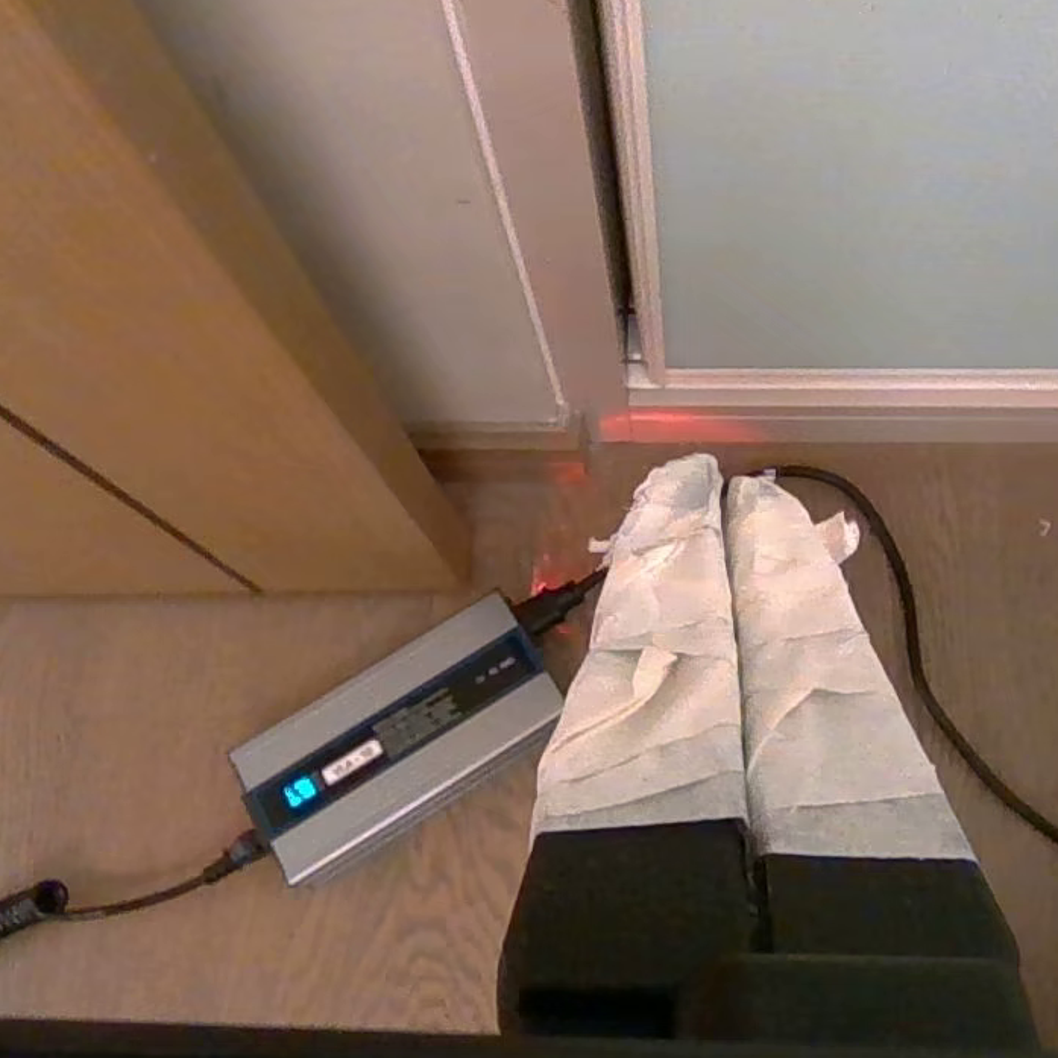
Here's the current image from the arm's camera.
Q1. Tell me how wide the small grey power box is. Roughly is fine.
A1. 0.11 m

